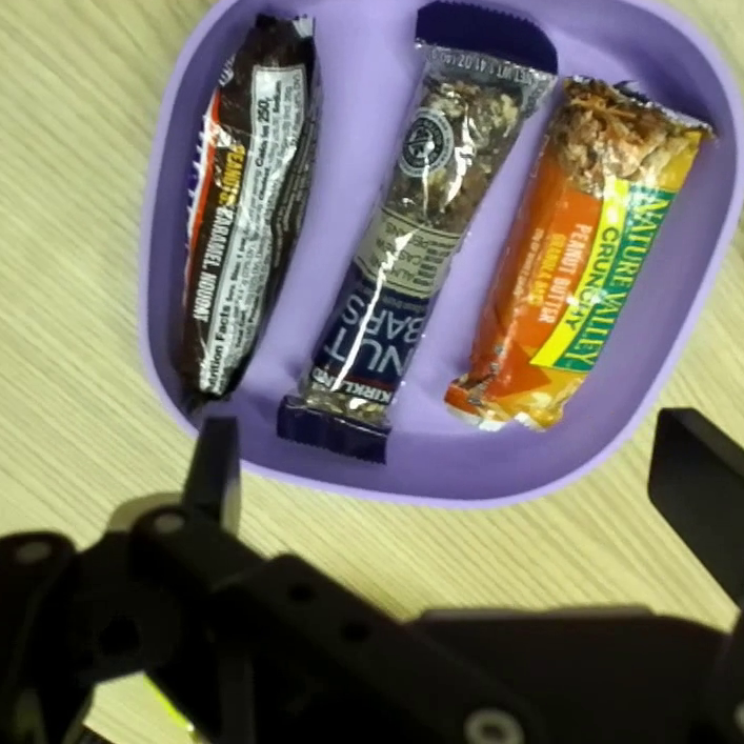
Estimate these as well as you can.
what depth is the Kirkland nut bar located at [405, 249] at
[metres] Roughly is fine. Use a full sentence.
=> The Kirkland nut bar located at [405, 249] has a depth from the camera of 0.25m.
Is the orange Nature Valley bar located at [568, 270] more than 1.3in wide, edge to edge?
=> yes
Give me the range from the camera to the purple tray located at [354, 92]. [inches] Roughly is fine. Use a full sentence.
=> Relative to the camera, the purple tray located at [354, 92] sits at a depth of 10in.
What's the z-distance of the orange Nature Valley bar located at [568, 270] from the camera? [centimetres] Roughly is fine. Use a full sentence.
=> In camera coordinates, the orange Nature Valley bar located at [568, 270] has a depth of 25cm.
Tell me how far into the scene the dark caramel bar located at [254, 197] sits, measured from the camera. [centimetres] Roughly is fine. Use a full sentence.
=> From where the picture was taken, the dark caramel bar located at [254, 197] is about 25cm away.
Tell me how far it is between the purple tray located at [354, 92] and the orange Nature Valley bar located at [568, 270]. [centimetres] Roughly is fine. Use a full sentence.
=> A string stretched from the purple tray located at [354, 92] to the orange Nature Valley bar located at [568, 270] would measure 9cm.
